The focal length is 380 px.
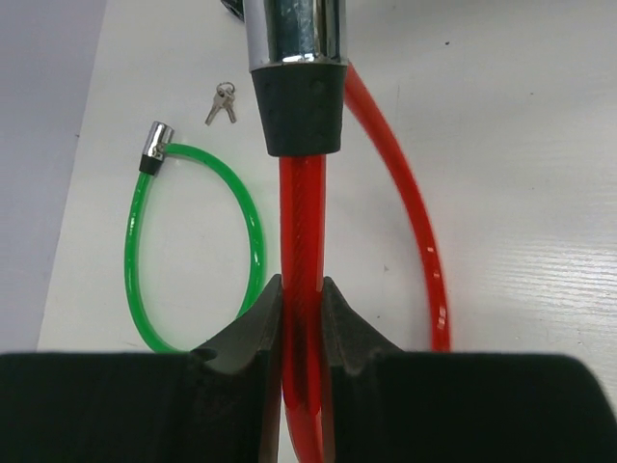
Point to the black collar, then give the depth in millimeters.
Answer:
(302, 108), 86 millimeters

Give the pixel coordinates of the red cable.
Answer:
(303, 222)

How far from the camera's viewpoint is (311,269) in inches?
4.22

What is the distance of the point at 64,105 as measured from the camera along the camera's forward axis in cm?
50.4

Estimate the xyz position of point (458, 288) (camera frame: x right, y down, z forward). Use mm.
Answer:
(98, 35, 249)

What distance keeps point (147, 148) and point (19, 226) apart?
21.2 cm

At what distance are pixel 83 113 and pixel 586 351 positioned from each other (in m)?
0.623

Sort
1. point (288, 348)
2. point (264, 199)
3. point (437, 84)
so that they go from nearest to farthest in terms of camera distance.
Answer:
1. point (288, 348)
2. point (437, 84)
3. point (264, 199)

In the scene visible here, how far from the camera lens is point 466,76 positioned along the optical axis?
0.270 metres

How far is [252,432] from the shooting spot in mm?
63

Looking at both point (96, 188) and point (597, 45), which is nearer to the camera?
point (597, 45)

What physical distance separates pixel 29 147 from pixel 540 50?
55.9cm

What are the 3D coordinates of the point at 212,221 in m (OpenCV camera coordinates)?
(-0.097, -0.015, 0.368)

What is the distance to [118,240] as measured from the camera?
0.438 metres

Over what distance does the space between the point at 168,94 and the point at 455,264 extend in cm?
37.5

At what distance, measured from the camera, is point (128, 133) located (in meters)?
0.464

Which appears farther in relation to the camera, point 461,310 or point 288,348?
point 461,310

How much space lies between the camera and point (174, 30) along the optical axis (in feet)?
1.493

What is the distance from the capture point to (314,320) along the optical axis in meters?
0.112
